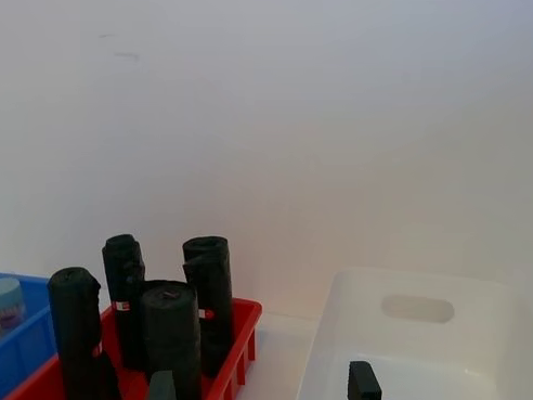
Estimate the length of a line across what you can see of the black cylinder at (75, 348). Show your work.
Physical span ≈ 3.8 cm
Endpoints: (57, 351), (101, 344)
Span in the image = sqrt((101 - 57)^2 + (351 - 344)^2) = 45 px
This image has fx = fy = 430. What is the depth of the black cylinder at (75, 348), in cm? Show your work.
Depth = focal length * physical span / span in the image = 430 * 3.8 / 45 = 36.3 cm
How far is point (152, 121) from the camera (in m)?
0.568
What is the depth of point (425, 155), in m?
0.487
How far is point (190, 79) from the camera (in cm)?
53.4
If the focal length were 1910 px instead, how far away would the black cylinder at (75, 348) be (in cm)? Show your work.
Depth = focal length * physical span / span in the image = 1910 * 3.8 / 45 = 161.3 cm
